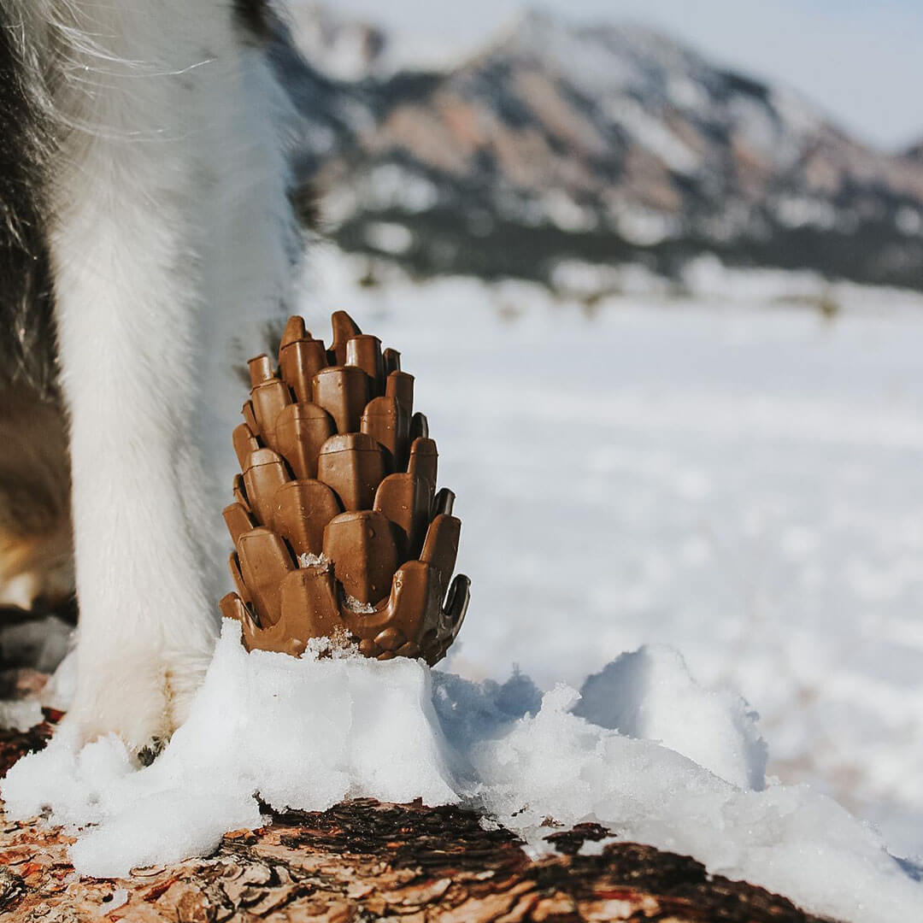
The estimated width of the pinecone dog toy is 8.0 centimeters.
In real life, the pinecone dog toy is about 12.0 centimeters long.
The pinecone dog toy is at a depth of 51.5 centimeters.
